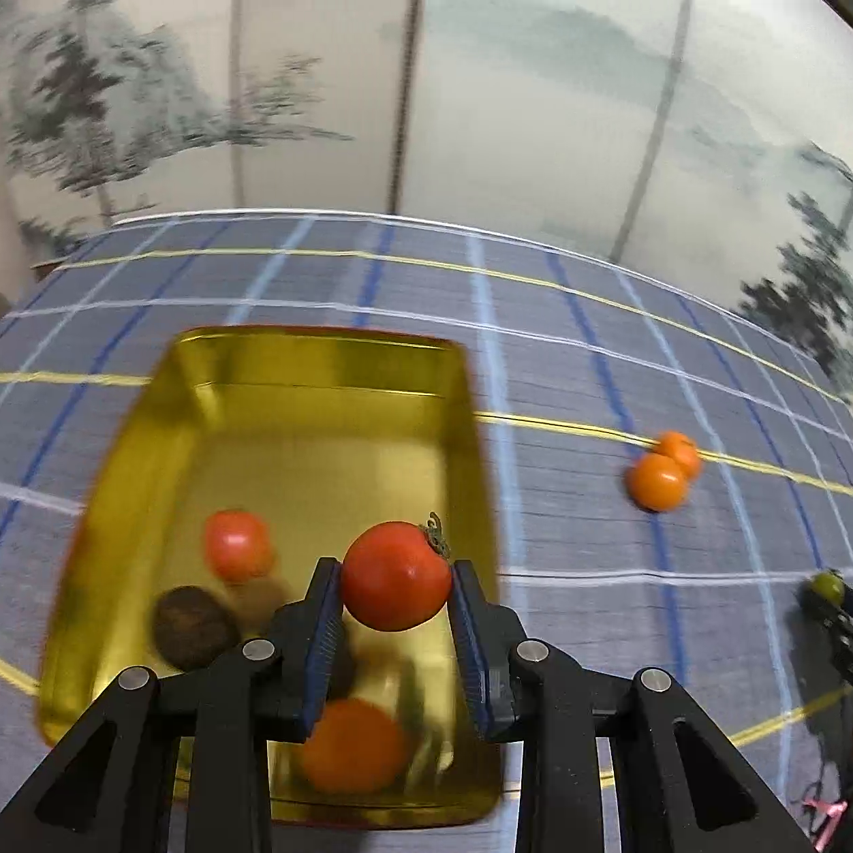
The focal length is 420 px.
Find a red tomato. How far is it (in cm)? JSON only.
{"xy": [394, 576], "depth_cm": 10.1}
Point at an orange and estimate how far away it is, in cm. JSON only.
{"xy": [351, 746], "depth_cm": 12.1}
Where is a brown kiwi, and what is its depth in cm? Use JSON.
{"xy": [193, 627], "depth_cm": 14.5}
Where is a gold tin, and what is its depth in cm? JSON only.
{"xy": [316, 375], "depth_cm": 25.7}
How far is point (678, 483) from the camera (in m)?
0.21
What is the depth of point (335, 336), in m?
0.23
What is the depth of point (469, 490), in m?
0.20
